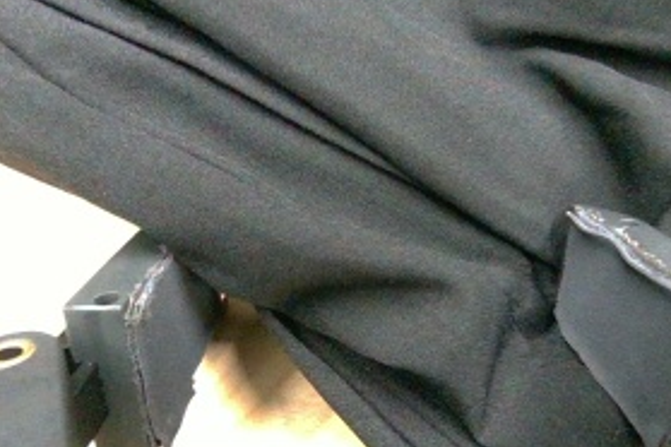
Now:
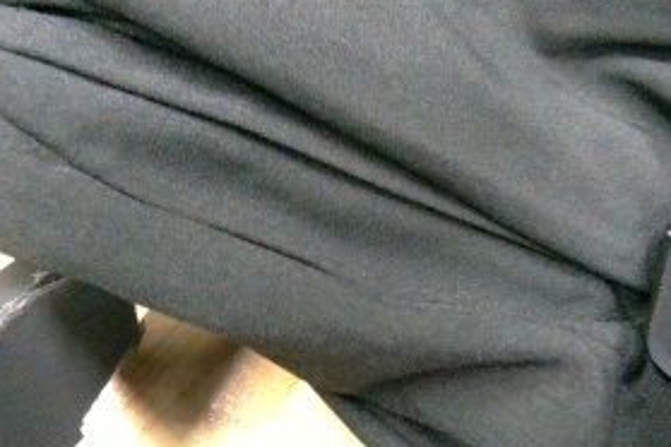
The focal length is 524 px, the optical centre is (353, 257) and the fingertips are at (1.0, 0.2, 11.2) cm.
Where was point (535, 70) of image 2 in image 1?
[656, 34]
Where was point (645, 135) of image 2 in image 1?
out of view
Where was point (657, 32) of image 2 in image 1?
out of view
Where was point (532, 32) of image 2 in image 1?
[665, 5]
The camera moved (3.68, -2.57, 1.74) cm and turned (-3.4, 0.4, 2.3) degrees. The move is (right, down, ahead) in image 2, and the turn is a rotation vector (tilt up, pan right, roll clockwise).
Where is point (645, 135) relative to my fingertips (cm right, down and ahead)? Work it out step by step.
Match in image 1: out of view, so can't triangulate
Depth by eye ≈ 10.5 cm
Right of the camera = (x - centre x) · depth / focal length = (645 - 353) · 10.5 / 524 = 5.9 cm
Down from the camera = (y - centre y) · depth / focal length = (135 - 257) · 10.5 / 524 = -2.4 cm
Offset = (right, down, depth) - fingertips = (5.9, -2.4, 10.5) - (1.0, 0.2, 11.2) = (4.9, -2.6, -0.7) cm
Between the fingers? no
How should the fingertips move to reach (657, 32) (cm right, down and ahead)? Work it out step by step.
Match in image 1: out of view, so can't triangulate
Depth by eye ≈ 10.7 cm
Right of the camera = (x - centre x) · depth / focal length = (657 - 353) · 10.7 / 524 = 6.2 cm
Down from the camera = (y - centre y) · depth / focal length = (32 - 257) · 10.7 / 524 = -4.6 cm
Offset = (right, down, depth) - fingertips = (6.2, -4.6, 10.7) - (1.0, 0.2, 11.2) = (5.2, -4.8, -0.5) cm
Between the fingers? no
